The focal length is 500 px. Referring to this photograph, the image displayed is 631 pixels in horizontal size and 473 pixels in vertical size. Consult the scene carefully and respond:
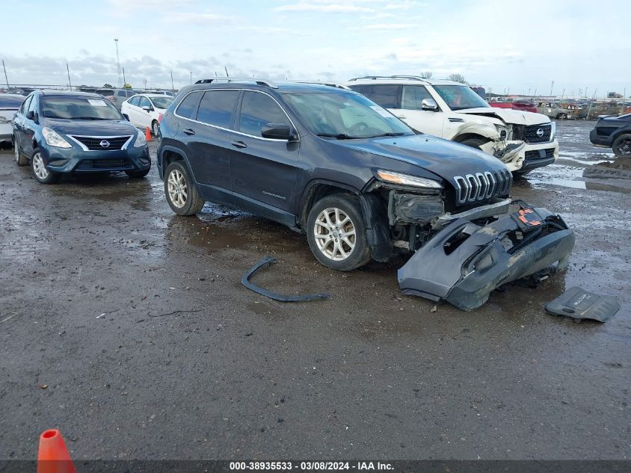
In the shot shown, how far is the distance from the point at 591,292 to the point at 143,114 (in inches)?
708

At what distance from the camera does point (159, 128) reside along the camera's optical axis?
7397 millimetres

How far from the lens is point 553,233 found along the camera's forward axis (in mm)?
4607

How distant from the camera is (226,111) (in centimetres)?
627

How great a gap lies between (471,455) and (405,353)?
1.07m

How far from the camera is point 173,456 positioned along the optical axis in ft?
8.53

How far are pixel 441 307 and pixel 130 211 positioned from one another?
5481 millimetres

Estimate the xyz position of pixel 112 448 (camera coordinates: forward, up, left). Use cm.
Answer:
(264, -113, 108)

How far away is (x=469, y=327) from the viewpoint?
402cm

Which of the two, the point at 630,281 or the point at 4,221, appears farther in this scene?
the point at 4,221

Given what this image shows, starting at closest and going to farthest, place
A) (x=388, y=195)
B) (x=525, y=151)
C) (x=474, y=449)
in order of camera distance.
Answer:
(x=474, y=449)
(x=388, y=195)
(x=525, y=151)

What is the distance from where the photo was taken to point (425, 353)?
364cm

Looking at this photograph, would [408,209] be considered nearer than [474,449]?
No

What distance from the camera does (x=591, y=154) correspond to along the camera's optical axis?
52.8 feet

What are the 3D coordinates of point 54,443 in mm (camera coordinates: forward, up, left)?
(2038, -848, 1066)

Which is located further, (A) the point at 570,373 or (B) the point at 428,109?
(B) the point at 428,109

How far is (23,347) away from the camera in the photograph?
3633 mm

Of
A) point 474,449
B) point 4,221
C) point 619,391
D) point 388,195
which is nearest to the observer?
point 474,449

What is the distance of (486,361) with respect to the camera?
3.55 meters

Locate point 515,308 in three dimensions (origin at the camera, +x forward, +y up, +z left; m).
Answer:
(4.38, -0.64, -1.76)

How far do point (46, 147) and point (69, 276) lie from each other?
212 inches

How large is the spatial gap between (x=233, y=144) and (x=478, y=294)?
3399 millimetres

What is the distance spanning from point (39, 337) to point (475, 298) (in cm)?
347
